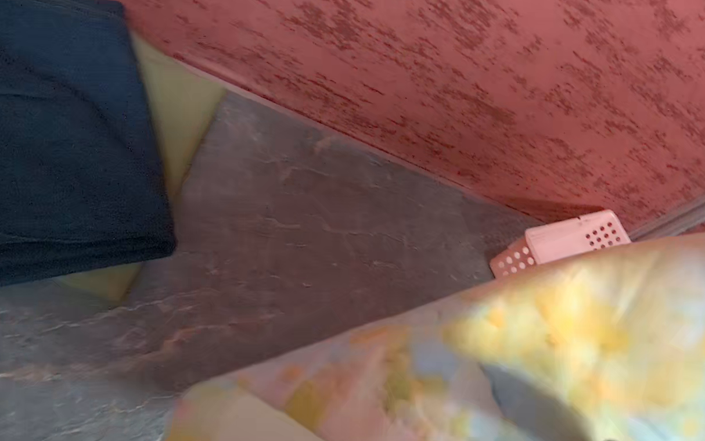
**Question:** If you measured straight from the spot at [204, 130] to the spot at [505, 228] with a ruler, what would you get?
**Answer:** 46.7 centimetres.

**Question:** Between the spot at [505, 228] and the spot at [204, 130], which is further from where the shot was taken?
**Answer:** The spot at [505, 228].

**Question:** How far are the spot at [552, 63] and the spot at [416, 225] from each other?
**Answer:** 25.2 centimetres.

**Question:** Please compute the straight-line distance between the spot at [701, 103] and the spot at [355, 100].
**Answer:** 49.1 centimetres.

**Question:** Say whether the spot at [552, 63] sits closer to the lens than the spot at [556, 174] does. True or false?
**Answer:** True.

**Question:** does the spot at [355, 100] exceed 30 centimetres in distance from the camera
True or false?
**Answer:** True.

